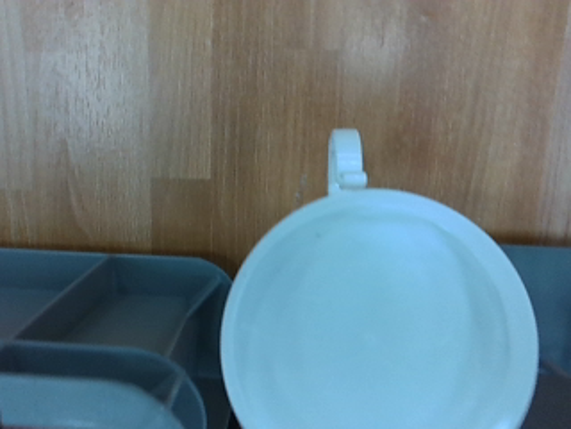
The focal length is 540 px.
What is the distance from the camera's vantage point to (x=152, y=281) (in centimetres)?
24.4

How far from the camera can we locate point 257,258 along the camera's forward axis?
118 mm

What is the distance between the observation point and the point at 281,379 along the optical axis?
4.69 inches

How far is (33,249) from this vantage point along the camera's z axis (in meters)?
0.244

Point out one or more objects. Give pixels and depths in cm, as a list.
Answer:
- mug [379,313]: 12.4 cm
- cutlery holder [90,331]: 20.0 cm

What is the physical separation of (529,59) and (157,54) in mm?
157

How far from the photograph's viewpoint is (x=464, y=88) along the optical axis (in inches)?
9.22

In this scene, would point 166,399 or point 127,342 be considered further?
point 127,342

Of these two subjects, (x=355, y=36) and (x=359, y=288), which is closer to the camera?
(x=359, y=288)

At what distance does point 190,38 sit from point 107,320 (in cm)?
12.0

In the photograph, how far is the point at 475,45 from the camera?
0.754 feet

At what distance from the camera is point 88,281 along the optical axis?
0.708 feet

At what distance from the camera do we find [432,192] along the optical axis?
24.5 centimetres

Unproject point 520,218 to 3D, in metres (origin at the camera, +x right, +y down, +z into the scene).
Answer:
(0.101, 0.002, 0.247)

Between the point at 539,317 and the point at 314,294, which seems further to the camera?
the point at 539,317

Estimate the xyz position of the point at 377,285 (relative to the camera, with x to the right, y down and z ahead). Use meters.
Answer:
(0.019, 0.016, 0.125)

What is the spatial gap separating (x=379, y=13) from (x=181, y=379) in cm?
16.3

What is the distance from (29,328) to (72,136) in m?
0.103
